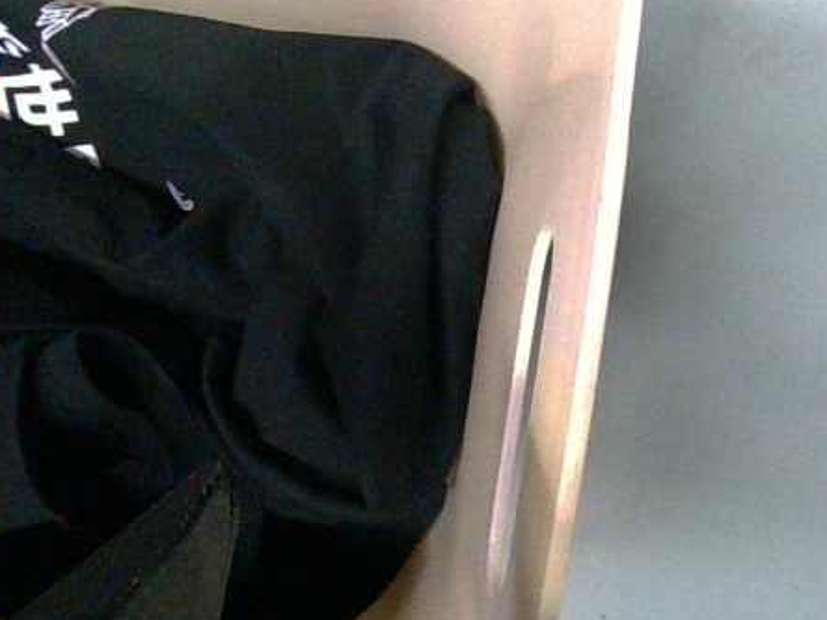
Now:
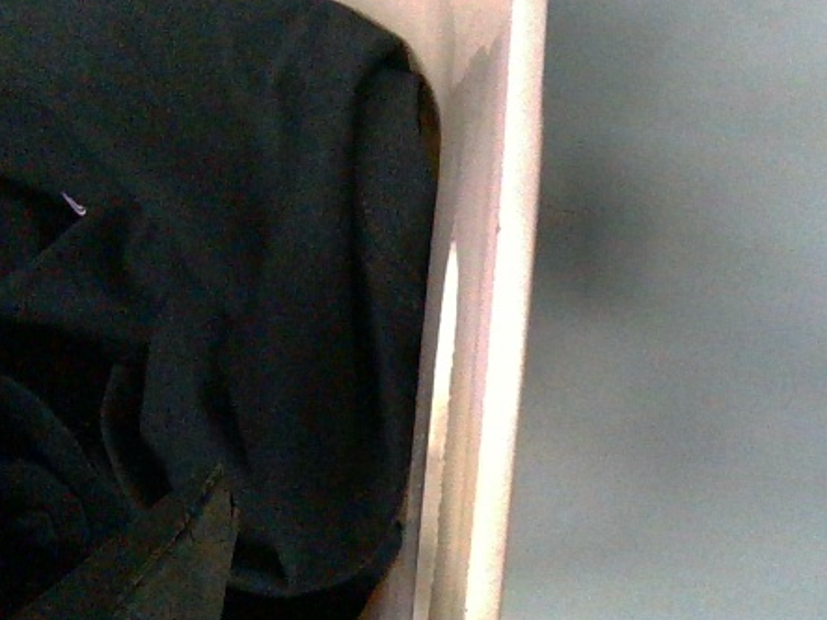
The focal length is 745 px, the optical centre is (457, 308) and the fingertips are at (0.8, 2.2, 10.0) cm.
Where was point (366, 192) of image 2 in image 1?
[444, 201]
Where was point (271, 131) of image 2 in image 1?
[364, 147]
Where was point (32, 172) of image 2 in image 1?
[153, 171]
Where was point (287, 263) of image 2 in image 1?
[379, 252]
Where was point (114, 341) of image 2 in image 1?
[210, 318]
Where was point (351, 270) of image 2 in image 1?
[429, 261]
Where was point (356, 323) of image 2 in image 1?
[430, 305]
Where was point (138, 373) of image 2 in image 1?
[234, 343]
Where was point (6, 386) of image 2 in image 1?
[128, 345]
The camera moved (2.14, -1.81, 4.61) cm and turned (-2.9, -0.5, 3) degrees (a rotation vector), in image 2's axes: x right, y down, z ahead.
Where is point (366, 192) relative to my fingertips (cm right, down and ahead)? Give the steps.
Match in image 1: (444, 201)
Lens distortion: small
Corrected for the turn = (444, 201) rotated by (2.9, 0.5, -3) degrees = (444, 163)
Parallax in x = 444 − 366 = 78 px
Pixels from centre = 444 − 457 = -13 px
Depth = (focal length × move right − pixels from centre × move ahead) ÷ parallax = (745 × 2.14 − (-13) × 4.61) ÷ 78 = (1594.3 − (-59.93)) ÷ 78 = 1654.23 ÷ 78 = 21.2 cm
Right of the camera = (x − centre x) × depth ÷ focal length = (366 − 457) × 21.2 ÷ 745 = -2.6 cm
Down from the camera = (y − centre y) × depth ÷ focal length = (192 − 308) × 21.2 ÷ 745 = -3.3 cm
Offset = (right, down, depth) − fingertips = (-2.6, -3.3, 21.2) − (0.8, 2.2, 10.0) = (-3.4, -5.5, 11.2) cm
Between the fingers? no
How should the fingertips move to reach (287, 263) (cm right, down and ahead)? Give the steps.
Match in image 1: (379, 252)
Lens distortion: small
Corrected for the turn = (379, 252) rotated by (2.9, 0.5, -3) degrees = (381, 218)
Parallax in x = 381 − 287 = 94 px
Pixels from centre = 381 − 457 = -76 px
Depth = (focal length × move right − pixels from centre × move ahead) ÷ parallax = (745 × 2.14 − (-76) × 4.61) ÷ 94 = (1594.3 − (-350.36)) ÷ 94 = 1944.66 ÷ 94 = 20.7 cm
Right of the camera = (x − centre x) × depth ÷ focal length = (287 − 457) × 20.7 ÷ 745 = -4.7 cm
Down from the camera = (y − centre y) × depth ÷ focal length = (263 − 308) × 20.7 ÷ 745 = -1.3 cm
Offset = (right, down, depth) − fingertips = (-4.7, -1.3, 20.7) − (0.8, 2.2, 10.0) = (-5.5, -3.5, 10.7) cm
Between the fingers? no
